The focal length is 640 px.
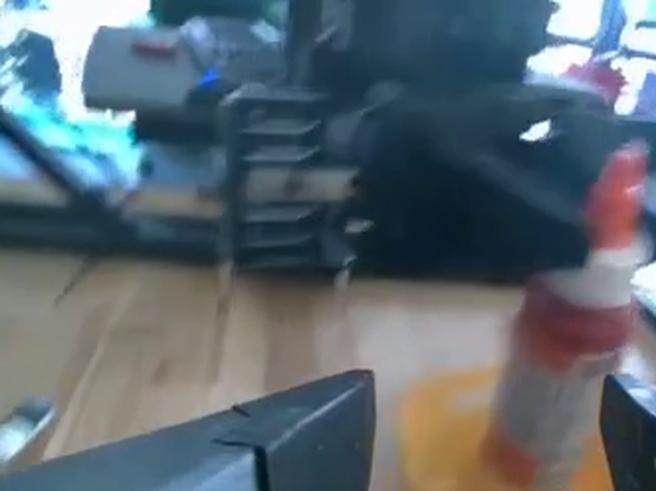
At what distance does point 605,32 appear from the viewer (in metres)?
3.264

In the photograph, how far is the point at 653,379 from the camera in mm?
514

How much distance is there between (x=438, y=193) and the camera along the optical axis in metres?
0.199

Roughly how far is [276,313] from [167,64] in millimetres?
664

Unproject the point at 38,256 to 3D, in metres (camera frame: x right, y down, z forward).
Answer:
(-0.244, 0.011, 0.600)

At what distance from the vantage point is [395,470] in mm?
395

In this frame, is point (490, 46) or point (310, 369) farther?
point (310, 369)

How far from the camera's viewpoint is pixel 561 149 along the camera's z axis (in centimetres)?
21.4

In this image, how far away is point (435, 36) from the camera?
0.821 ft

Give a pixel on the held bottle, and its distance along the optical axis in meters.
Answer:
(561, 355), 0.169 meters

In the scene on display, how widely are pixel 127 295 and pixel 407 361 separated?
0.768 ft

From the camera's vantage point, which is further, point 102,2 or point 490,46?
point 102,2

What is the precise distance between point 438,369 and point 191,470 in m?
0.459

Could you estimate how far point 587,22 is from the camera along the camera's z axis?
326.9cm

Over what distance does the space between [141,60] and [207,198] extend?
1.453 feet

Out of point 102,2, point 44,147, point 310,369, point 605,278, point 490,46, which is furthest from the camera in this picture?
point 102,2

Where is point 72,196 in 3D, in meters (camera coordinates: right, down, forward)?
(-0.211, -0.039, 0.586)

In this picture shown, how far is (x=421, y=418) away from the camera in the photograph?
0.334m
